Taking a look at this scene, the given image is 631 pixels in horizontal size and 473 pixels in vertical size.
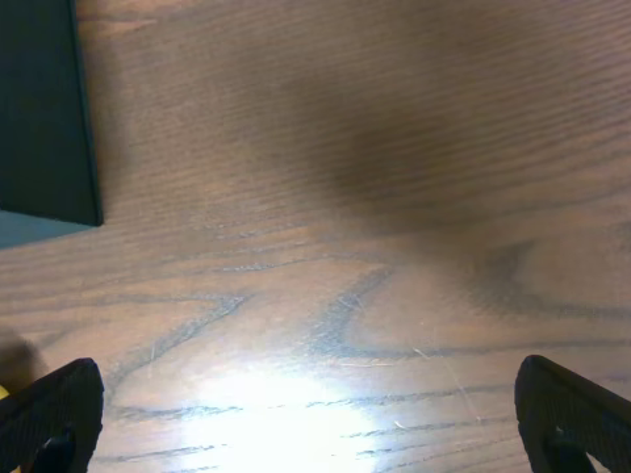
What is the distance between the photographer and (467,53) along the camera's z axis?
247mm

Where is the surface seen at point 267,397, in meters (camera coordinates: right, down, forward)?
(-0.027, 0.090, 0.239)

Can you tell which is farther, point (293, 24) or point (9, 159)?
point (293, 24)

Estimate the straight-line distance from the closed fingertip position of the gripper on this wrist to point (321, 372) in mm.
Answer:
149

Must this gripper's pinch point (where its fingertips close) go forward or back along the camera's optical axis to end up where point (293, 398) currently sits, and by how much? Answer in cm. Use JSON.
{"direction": "forward", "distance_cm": 14.3}

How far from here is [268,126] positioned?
0.252 meters

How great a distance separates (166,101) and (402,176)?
0.150m

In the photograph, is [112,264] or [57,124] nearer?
[57,124]

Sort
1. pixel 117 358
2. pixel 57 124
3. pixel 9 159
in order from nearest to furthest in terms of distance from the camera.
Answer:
pixel 9 159 < pixel 57 124 < pixel 117 358

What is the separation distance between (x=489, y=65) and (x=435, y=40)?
0.034 metres

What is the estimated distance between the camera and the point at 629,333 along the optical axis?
0.227 metres

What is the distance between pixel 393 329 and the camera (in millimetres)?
237

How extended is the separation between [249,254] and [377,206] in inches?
3.09

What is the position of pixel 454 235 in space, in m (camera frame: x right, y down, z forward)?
(0.077, 0.000, 0.238)

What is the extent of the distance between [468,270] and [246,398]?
0.469 ft

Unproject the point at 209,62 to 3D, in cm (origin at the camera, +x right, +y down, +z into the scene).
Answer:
(-6.5, -10.7, 25.9)

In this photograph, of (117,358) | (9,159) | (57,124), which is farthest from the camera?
(117,358)

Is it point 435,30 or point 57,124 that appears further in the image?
point 435,30

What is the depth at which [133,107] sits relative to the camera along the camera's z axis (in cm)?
26.0

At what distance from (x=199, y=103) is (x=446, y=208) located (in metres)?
0.159

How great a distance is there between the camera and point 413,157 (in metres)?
0.244

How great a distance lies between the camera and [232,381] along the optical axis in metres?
0.241

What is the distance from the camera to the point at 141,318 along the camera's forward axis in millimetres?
248

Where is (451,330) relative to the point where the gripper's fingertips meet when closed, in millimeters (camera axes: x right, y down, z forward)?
(77, 17, 139)

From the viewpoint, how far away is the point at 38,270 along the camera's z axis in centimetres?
25.6

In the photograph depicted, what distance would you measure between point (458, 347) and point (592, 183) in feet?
0.379

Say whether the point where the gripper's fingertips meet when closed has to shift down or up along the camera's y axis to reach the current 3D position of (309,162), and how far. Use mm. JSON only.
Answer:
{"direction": "up", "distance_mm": 78}
